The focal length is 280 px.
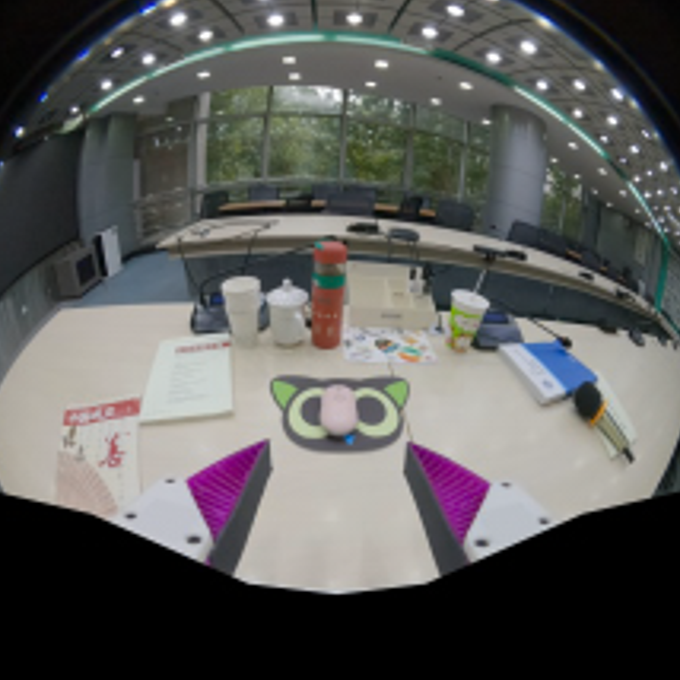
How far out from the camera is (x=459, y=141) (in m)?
4.212

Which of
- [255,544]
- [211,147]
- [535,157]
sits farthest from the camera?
[211,147]

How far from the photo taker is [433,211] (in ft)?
11.821

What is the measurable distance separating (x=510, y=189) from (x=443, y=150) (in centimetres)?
213.4

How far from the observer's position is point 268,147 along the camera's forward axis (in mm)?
3983

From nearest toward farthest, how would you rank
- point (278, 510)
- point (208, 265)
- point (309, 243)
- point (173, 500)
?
point (173, 500) < point (278, 510) < point (309, 243) < point (208, 265)

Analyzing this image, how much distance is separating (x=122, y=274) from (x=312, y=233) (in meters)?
3.382

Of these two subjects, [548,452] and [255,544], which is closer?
[255,544]

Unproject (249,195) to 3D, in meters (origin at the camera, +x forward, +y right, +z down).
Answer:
(3.785, -1.416, -2.277)

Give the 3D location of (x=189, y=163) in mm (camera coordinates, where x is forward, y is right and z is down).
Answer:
(3683, -2717, -3202)

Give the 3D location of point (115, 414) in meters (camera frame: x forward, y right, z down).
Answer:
(0.370, -0.413, 0.137)

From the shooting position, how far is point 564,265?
83.02 inches

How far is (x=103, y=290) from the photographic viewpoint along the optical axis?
8.488ft

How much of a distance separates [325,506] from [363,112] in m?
5.687

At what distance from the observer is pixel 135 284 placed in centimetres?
271.3

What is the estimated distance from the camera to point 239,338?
1.872ft

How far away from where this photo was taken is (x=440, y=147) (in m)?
4.321

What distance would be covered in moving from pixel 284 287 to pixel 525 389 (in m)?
0.576

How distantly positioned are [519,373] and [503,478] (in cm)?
29.7

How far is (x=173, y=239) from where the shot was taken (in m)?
1.596

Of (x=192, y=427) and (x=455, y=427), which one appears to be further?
(x=455, y=427)

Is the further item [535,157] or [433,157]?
[433,157]

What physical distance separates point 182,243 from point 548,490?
2.017 meters
